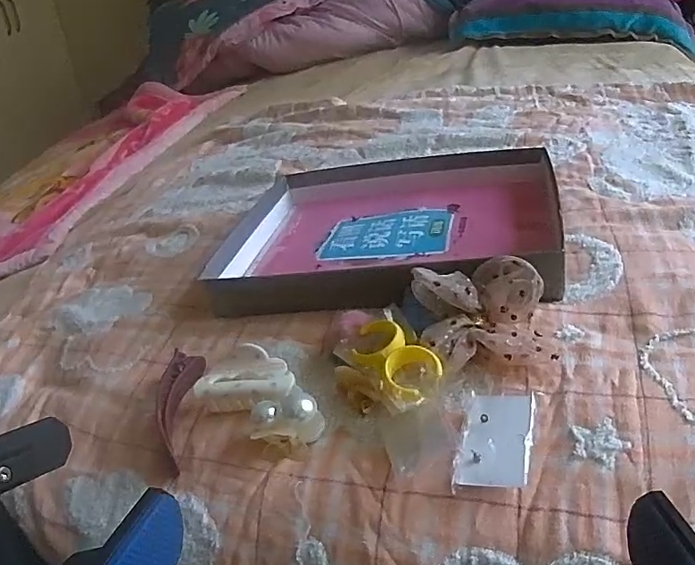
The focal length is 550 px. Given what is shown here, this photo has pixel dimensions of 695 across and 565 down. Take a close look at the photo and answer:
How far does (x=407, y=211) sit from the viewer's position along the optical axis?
55.5 cm

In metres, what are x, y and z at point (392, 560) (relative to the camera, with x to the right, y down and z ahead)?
(0.022, 0.148, 0.266)

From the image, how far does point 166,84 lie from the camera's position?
1.552 m

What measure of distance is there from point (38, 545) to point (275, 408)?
24.5 centimetres

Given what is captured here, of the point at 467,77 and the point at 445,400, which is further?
the point at 467,77

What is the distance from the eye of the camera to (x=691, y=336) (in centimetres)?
32.3

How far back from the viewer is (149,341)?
0.476m

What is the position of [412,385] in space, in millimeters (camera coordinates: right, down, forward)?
(40, 63, 330)

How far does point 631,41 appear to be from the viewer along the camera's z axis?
1.156 meters

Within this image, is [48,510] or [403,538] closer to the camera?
[403,538]

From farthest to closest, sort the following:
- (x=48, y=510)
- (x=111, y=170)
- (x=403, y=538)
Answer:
(x=111, y=170) → (x=48, y=510) → (x=403, y=538)

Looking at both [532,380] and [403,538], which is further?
[532,380]

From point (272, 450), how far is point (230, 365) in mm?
73

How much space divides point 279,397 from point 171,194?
0.557 metres

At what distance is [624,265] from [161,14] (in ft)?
5.551

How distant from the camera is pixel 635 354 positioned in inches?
12.83

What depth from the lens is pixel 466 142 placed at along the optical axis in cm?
69.8

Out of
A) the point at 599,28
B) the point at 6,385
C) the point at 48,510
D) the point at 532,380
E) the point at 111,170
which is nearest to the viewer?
the point at 532,380

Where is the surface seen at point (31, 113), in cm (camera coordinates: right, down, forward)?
(-171.2, -94.3, 250.7)

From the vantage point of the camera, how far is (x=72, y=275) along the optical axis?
0.668 m

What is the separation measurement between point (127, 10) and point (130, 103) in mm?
1489

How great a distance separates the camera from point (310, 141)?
83.8cm

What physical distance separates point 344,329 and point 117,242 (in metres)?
0.449
